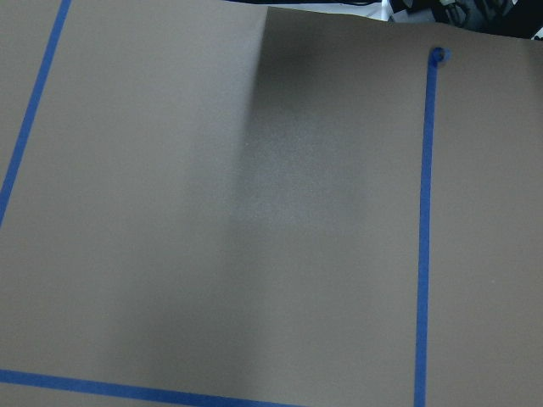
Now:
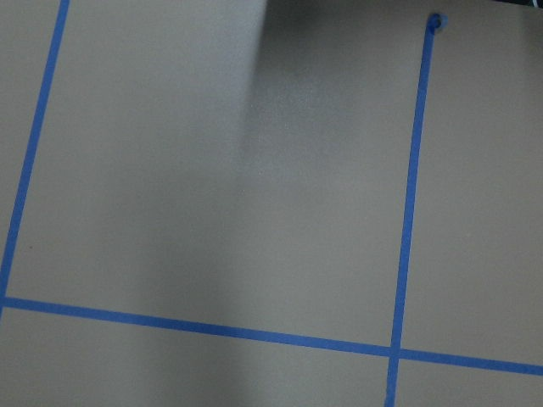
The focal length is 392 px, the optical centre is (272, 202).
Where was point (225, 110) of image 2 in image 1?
[218, 149]
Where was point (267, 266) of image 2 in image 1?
[266, 322]
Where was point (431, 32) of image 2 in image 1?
[434, 66]
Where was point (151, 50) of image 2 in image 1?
[140, 89]
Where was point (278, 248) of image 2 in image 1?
[278, 299]
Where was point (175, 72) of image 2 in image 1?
[165, 111]
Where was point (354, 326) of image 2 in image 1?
[369, 393]
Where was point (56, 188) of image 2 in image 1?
[30, 236]
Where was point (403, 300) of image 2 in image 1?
[424, 359]
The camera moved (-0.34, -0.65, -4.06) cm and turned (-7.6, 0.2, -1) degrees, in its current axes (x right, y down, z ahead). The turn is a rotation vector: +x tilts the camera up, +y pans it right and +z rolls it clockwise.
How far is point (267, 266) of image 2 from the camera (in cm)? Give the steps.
Match in image 1: (266, 322)
Lens distortion: small
With the camera's turn undone = (266, 322) rotated by (7.6, -0.2, 1) degrees = (263, 267)
Shift in x = 263 - 267 = -4 px, too small to triangulate
Depth ≈ 40.2 cm
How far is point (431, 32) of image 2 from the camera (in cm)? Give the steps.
Match in image 1: (434, 66)
Lens distortion: small
With the camera's turn undone = (434, 66) rotated by (7.6, -0.2, 1) degrees = (445, 8)
Shift in y = 8 - 32 = -24 px
Pixels from centre = 8 - 202 = -194 px
Depth = (focal length · move down - pixels from centre · move ahead) / shift = (392 · (-0.65) - (-194) · (-4.06)) / (-24) = (-254.8 - 787.64) / (-24) = -1042.44 / (-24) = 43.4 cm
